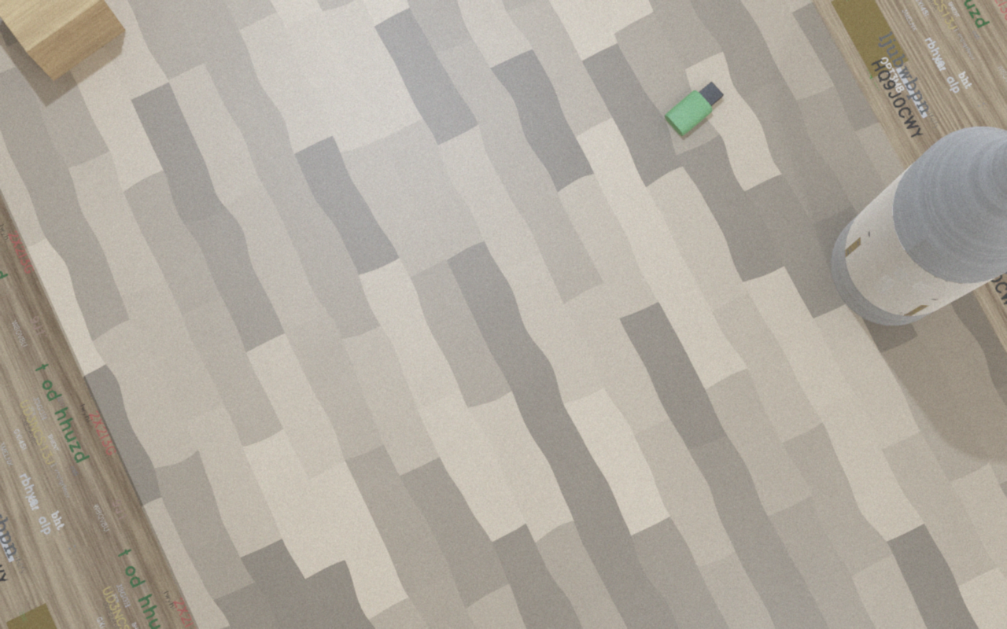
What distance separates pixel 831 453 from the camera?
0.92 m

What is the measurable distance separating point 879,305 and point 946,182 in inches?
6.67

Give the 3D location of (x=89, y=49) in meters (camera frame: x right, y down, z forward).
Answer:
(-0.267, -0.171, 0.953)

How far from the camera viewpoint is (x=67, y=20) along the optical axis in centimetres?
90.6

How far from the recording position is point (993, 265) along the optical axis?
0.75 meters

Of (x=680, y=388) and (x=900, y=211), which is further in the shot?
(x=680, y=388)

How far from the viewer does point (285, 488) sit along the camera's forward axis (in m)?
0.92

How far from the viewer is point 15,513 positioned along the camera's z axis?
1.79 meters

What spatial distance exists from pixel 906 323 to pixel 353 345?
349 mm

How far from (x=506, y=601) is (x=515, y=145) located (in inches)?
11.35

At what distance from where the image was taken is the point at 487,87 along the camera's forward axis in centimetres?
95.9

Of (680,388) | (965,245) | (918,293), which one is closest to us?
(965,245)

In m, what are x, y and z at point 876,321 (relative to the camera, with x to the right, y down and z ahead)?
(0.235, 0.005, 0.931)

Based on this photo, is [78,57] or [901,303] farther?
[78,57]

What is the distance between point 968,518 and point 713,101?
0.31m

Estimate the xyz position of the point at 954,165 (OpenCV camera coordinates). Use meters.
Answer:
(0.223, -0.074, 0.731)

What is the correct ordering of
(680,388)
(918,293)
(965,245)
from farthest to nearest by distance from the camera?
(680,388) > (918,293) > (965,245)

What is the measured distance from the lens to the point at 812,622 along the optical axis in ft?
2.97

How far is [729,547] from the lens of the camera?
0.91 meters

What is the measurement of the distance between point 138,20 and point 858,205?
482 millimetres

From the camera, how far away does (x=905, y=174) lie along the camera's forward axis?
0.79m

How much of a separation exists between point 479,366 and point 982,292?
109.0cm
